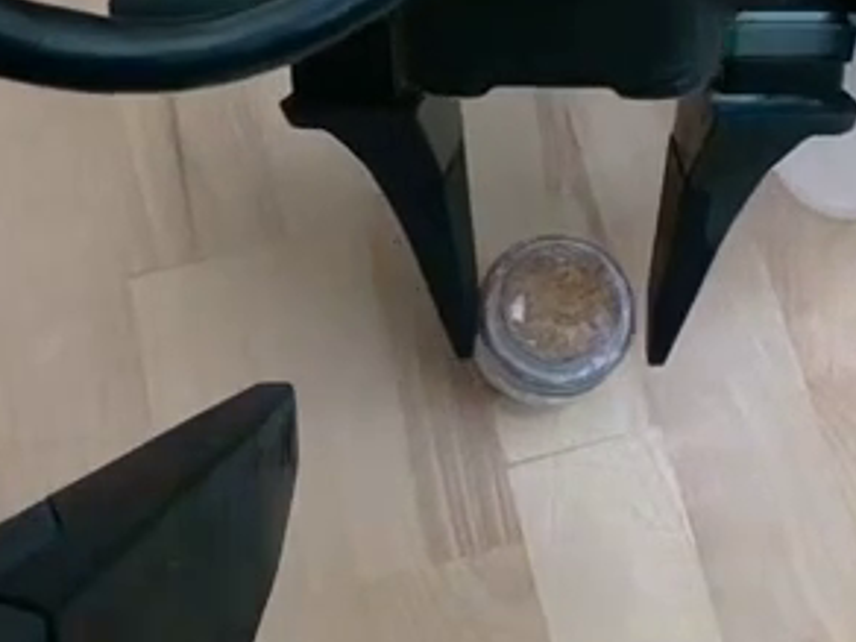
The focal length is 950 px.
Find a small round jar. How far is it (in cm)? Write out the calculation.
Pixel: (558, 294)
Endpoints: (554, 238), (554, 403)
Span in the image = 403 - 238 = 165 px
Real span ≈ 4.3 cm
Distance from the camera = focal length · real span / span in the image = 950 · 4.3 / 165 = 24.8 cm
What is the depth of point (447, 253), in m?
0.23
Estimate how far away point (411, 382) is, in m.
0.28
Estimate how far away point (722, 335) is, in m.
0.29
